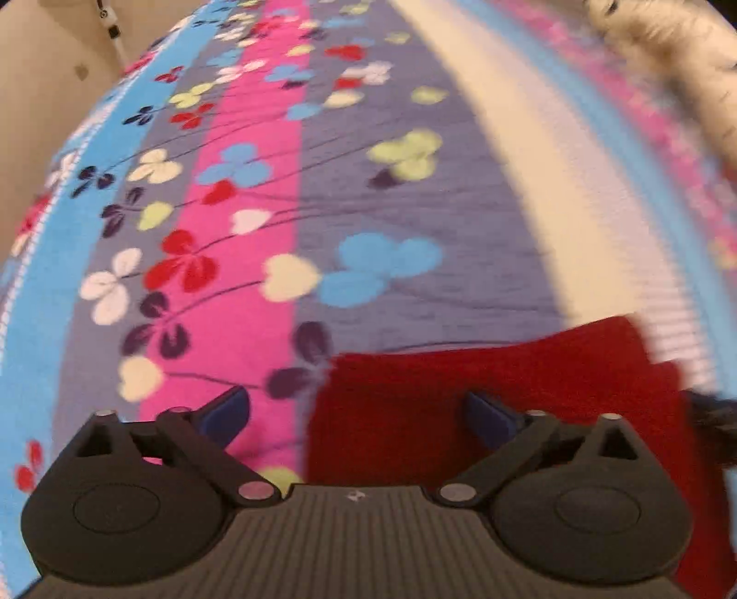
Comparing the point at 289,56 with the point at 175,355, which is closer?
the point at 175,355

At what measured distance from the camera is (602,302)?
22.3 centimetres

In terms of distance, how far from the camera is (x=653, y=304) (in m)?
0.22

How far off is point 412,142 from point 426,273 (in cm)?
14.7

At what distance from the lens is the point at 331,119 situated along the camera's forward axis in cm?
31.7

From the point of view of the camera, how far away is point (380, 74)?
0.36m

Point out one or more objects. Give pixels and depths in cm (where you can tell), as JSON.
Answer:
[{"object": "cream speckled pillow", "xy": [667, 41]}, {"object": "bedspread", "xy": [258, 194], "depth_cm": 27.2}, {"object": "red knitted garment", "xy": [506, 382]}]

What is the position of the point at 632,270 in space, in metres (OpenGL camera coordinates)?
(0.248, 0.034, -0.236)

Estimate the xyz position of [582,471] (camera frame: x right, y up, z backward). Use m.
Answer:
(0.050, -0.037, -0.058)

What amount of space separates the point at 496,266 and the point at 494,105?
24.2 centimetres

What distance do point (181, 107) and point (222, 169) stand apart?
177mm

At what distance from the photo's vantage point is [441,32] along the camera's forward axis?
44.8 centimetres

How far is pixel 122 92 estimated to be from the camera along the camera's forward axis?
38.9cm

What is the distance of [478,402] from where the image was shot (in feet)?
0.43

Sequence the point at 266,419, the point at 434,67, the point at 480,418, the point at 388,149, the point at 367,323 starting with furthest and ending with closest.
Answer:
the point at 434,67 > the point at 388,149 > the point at 367,323 > the point at 266,419 > the point at 480,418

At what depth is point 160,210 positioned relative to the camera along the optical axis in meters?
0.27

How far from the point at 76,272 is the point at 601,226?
1.639 ft

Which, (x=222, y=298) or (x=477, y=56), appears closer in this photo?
(x=222, y=298)
